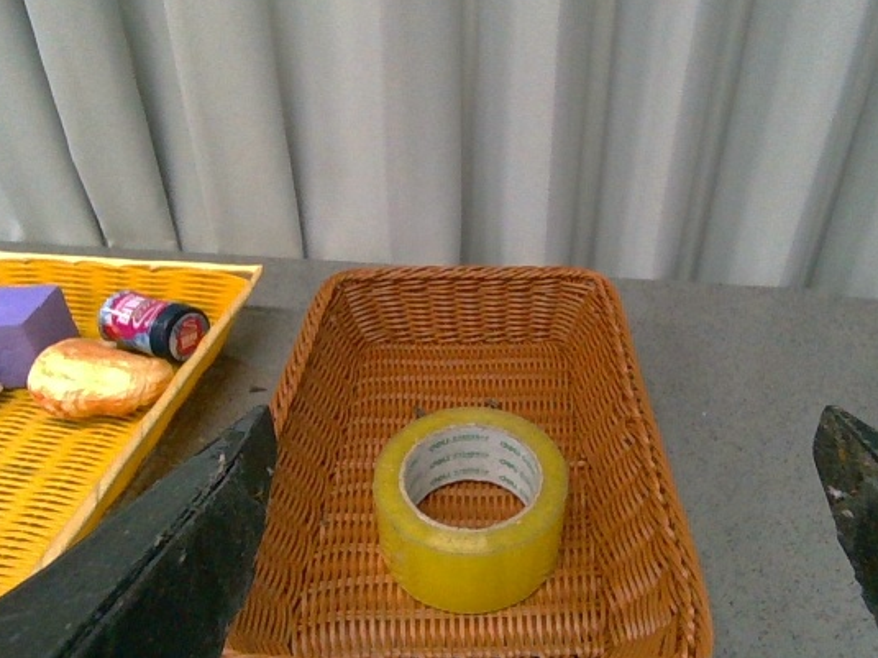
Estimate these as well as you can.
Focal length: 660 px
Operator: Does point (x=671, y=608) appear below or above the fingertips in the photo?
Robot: below
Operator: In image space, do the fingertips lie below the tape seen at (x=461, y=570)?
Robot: no
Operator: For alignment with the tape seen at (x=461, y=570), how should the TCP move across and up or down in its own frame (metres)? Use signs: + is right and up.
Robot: (-0.017, -0.227)
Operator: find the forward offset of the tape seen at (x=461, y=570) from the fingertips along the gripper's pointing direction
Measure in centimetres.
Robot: 13.6
